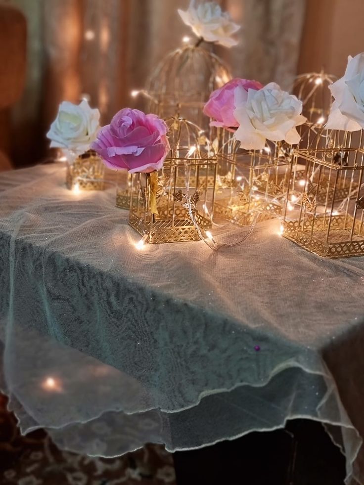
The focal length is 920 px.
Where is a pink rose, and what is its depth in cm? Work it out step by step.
Location: (133, 141)
Endpoints: (91, 143), (167, 141)
Span in the image = sqrt((167 - 91)**2 + (143 - 141)**2) = 76 px
Physical span ~ 9.0 cm
Distance = focal length * physical span / span in the image = 920 * 9.0 / 76 = 108.9 cm
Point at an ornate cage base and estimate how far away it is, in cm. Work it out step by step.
Location: (168, 226)
Endpoints: (129, 224), (210, 227)
Span in the image = sqrt((210 - 129)**2 + (227 - 224)**2) = 81 px
Physical span ~ 10.3 cm
Distance = focal length * physical span / span in the image = 920 * 10.3 / 81 = 117.0 cm
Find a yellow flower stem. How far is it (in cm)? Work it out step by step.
Location: (153, 192)
Endpoints: (153, 171), (154, 214)
Span in the image = sqrt((154 - 153)**2 + (214 - 171)**2) = 43 px
Physical span ~ 5.3 cm
Distance = focal length * physical span / span in the image = 920 * 5.3 / 43 = 113.4 cm
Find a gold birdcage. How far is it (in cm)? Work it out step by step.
Location: (176, 189)
Endpoints: (158, 242), (198, 127)
Span in the image = sqrt((198 - 158)**2 + (242 - 127)**2) = 122 px
Physical span ~ 15.8 cm
Distance = focal length * physical span / span in the image = 920 * 15.8 / 122 = 119.1 cm
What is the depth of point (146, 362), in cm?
104.5
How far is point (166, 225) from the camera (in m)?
1.180
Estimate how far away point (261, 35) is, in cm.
172.7
